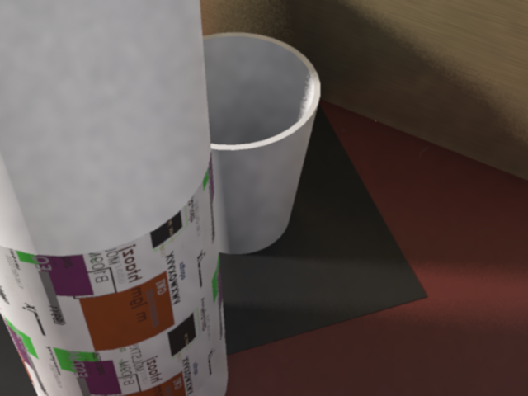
Operator: What depth would a depth sensor at the camera report for the cup at (x=253, y=110)? (in centimeters)
Robot: 44 centimetres
Operator: Which is the far one, pixel (x=15, y=169) or pixel (x=419, y=242)?
Robot: Pixel (x=419, y=242)
Operator: Identify the one closer to the camera: pixel (x=206, y=107) or pixel (x=331, y=42).
Robot: Pixel (x=206, y=107)
